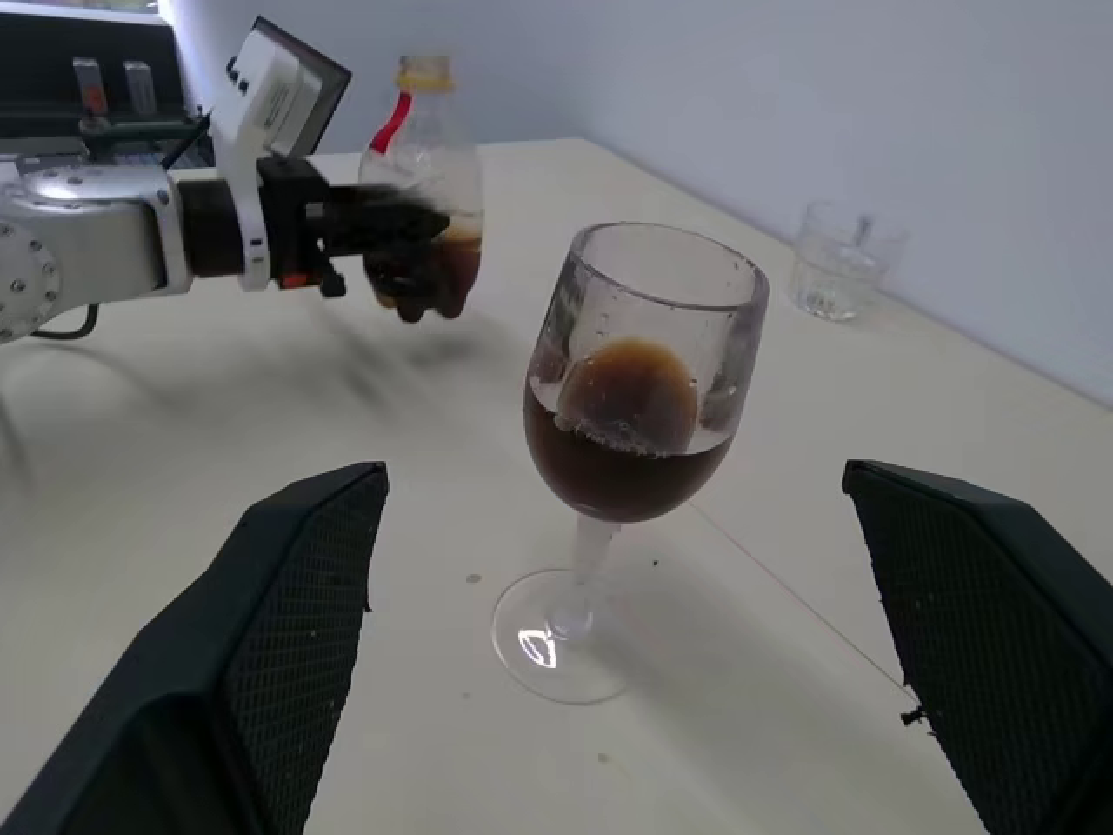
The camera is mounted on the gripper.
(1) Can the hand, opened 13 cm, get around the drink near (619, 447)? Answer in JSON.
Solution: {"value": true}
